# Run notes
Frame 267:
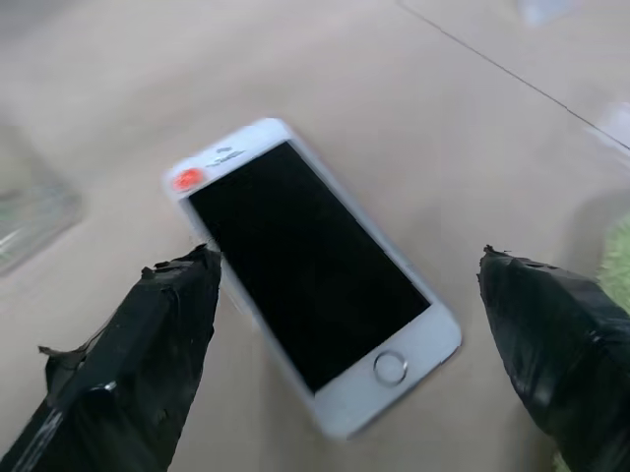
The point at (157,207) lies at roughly 15.0 centimeters from the camera.
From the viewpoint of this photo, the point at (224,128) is 16.5 centimeters away.
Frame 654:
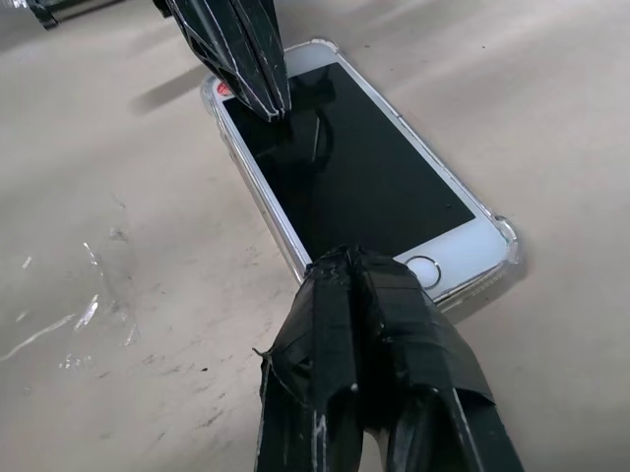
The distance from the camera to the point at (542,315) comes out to 9.5 centimeters.
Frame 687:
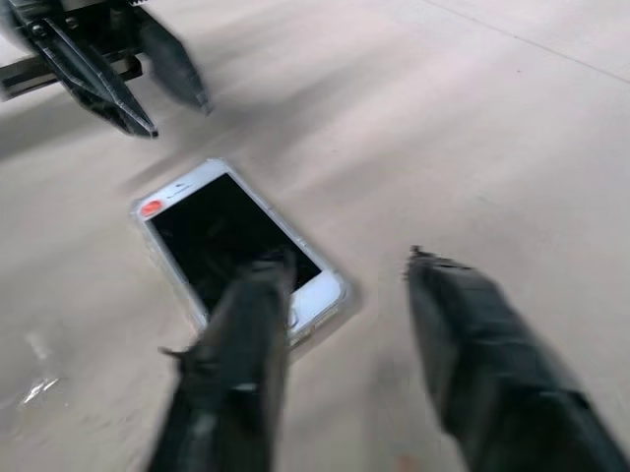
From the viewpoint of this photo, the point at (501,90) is 21.5 centimeters away.
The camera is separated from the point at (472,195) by 17.7 centimeters.
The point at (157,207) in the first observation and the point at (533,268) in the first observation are 12.8 centimeters apart.
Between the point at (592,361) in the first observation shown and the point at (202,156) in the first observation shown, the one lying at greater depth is the point at (202,156) in the first observation shown.
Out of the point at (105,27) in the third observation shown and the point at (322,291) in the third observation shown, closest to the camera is the point at (322,291) in the third observation shown.
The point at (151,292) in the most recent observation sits 18.0 centimeters from the camera.
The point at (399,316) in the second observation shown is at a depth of 6.5 centimeters.
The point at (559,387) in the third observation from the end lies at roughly 6.8 centimeters from the camera.
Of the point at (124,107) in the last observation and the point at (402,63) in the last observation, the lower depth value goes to the point at (124,107) in the last observation.
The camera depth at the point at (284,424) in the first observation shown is 11.0 centimeters.
